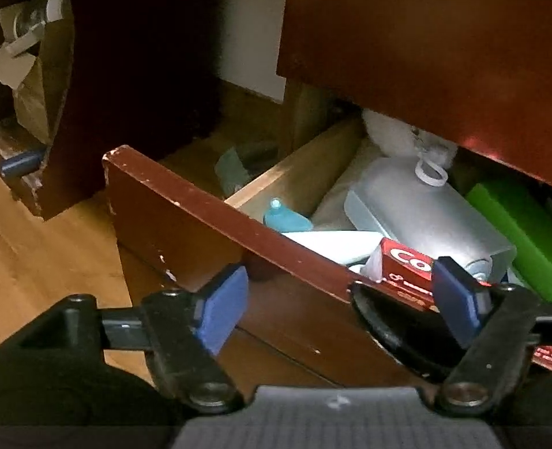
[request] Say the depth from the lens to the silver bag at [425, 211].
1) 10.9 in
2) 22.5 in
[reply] 1
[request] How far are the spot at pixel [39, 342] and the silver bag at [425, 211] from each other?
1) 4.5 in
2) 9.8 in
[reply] 2
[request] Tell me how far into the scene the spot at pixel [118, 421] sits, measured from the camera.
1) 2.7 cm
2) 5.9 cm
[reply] 2
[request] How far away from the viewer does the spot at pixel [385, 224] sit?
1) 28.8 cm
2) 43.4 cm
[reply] 1
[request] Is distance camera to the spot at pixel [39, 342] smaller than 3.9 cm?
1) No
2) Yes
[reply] 1
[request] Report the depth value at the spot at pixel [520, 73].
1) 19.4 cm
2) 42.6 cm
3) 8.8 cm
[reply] 1
